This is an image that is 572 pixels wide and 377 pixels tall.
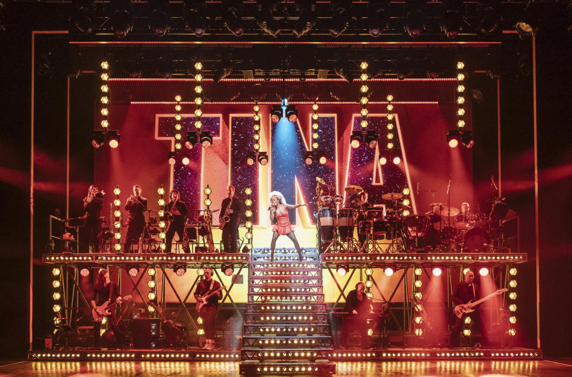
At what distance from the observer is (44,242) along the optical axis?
12578 millimetres

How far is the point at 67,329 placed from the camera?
461 inches

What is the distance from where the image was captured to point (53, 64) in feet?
41.1

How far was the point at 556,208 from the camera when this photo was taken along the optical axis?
1238cm

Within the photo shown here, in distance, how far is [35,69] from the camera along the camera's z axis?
12641 mm

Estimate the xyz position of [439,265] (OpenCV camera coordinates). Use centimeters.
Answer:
(331, 166, 1257)

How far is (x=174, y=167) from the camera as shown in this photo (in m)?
14.7

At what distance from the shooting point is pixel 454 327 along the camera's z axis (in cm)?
1160

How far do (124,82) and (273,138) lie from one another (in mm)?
4045

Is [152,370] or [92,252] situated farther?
[92,252]

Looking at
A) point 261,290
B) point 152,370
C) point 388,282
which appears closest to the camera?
point 152,370

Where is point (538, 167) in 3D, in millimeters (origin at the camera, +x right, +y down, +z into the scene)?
(5427, -447, 12516)

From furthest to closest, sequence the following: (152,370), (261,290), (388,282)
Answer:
(388,282)
(261,290)
(152,370)

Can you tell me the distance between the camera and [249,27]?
1182 centimetres

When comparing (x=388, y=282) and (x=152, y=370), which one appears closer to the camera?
(x=152, y=370)

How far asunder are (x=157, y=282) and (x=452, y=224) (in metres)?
7.13

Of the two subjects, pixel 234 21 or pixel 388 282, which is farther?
pixel 388 282

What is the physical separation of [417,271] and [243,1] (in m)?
6.57

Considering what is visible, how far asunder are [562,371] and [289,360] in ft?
14.9

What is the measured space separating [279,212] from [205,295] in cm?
226

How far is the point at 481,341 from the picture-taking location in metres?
11.6

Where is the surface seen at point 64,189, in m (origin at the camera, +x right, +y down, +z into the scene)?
(-5.09, 0.03, 13.42)

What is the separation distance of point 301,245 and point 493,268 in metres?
4.47
